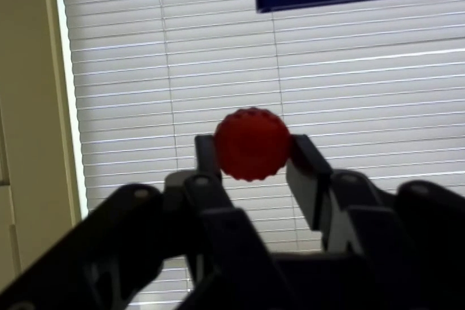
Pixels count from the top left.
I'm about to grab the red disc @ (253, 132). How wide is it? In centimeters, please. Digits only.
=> 2.8
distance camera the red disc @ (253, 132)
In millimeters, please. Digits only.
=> 158
